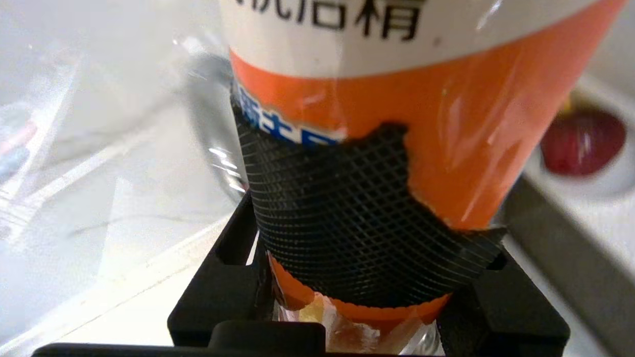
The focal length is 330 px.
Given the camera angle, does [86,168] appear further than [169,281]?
No

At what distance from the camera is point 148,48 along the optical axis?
1.232ft

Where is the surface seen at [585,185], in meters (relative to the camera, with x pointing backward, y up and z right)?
(-0.402, -0.008, 0.330)

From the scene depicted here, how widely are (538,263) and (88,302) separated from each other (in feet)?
2.58

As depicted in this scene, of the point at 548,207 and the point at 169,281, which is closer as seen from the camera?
the point at 548,207

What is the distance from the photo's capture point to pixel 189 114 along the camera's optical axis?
1.392ft

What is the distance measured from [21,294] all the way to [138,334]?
0.641ft

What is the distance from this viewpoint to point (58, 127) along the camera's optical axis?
397 mm

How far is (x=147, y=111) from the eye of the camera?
41.0 centimetres

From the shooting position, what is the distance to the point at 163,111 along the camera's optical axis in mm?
414

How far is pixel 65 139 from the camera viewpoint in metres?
0.41

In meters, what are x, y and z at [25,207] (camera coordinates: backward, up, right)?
(-0.446, -0.040, -0.396)

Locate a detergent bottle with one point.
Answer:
(400,112)

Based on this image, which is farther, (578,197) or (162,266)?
(162,266)

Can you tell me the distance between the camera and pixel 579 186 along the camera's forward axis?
40.4 centimetres

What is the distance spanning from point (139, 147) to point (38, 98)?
0.373ft

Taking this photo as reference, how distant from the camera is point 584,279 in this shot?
0.42m

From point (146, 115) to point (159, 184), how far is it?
109 mm
